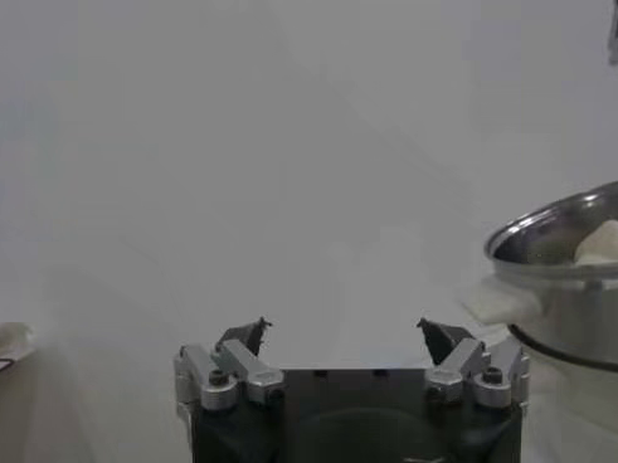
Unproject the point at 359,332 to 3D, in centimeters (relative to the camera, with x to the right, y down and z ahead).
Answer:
(8.3, 16.7, 68.0)

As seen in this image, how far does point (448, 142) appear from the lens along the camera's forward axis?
0.65 metres

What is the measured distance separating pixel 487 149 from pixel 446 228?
141 millimetres

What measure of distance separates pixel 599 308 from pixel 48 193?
695mm

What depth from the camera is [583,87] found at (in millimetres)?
641

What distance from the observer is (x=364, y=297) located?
67.3cm

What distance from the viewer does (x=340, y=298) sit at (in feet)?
2.20

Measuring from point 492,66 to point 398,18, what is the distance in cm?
16.5

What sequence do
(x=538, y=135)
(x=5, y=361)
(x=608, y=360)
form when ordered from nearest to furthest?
(x=608, y=360)
(x=5, y=361)
(x=538, y=135)

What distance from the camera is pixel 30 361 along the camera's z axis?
0.66 metres

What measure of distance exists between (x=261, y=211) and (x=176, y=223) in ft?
0.43

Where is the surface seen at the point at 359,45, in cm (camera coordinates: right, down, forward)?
(7.7, -28.0, 62.4)

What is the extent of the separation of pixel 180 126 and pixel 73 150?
0.16m

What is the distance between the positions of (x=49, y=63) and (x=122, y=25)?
0.391 feet

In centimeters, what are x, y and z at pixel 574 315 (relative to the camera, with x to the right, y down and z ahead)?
(17.9, 5.6, 27.1)

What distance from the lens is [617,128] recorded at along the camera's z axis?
0.65 m

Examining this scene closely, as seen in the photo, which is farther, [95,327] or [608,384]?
[95,327]

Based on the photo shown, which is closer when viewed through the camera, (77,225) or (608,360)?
(608,360)

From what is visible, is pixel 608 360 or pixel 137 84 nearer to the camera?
pixel 608 360

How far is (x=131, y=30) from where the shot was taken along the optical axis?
0.61 m

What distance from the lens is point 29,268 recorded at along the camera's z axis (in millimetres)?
641

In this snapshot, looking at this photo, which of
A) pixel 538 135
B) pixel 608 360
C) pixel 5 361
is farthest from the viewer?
pixel 538 135

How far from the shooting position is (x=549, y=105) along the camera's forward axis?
0.64m
